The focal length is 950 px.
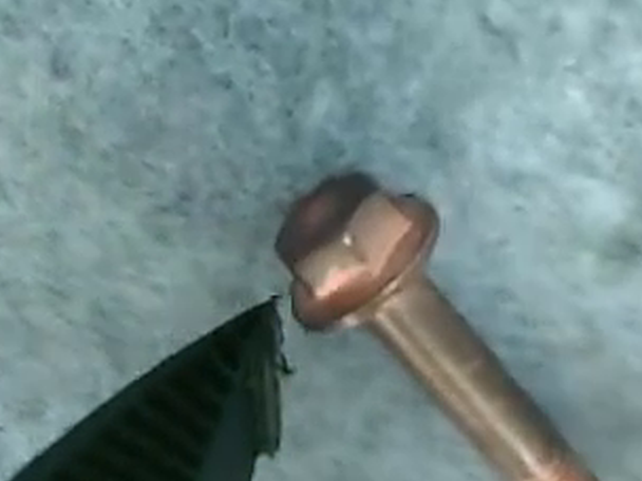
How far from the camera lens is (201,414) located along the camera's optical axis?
11.1 centimetres

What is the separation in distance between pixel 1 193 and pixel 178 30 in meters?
0.041

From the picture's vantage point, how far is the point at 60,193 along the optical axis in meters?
0.129

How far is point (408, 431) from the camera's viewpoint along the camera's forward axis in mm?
136

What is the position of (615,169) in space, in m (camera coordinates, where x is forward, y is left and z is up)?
(0.104, -0.032, 0.008)

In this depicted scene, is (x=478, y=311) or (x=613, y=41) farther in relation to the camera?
(x=478, y=311)

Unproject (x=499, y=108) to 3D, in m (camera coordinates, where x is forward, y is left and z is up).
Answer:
(0.103, -0.019, 0.014)

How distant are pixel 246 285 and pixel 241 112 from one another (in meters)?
0.027

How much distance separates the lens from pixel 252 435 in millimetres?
123

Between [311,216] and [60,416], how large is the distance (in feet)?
0.220

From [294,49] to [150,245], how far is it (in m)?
0.038

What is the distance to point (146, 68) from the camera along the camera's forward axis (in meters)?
0.113

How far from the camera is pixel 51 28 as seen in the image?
0.114m

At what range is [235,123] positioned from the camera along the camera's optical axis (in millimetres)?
114

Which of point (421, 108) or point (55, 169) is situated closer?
point (421, 108)

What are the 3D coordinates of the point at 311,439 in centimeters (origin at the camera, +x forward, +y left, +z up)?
(14.3, 0.1, -3.0)

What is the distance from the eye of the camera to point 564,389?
0.124m

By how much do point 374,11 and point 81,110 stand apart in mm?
41

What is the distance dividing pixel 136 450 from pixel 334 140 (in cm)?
4.1

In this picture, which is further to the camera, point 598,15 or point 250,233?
point 250,233

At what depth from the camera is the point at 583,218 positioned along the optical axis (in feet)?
0.355
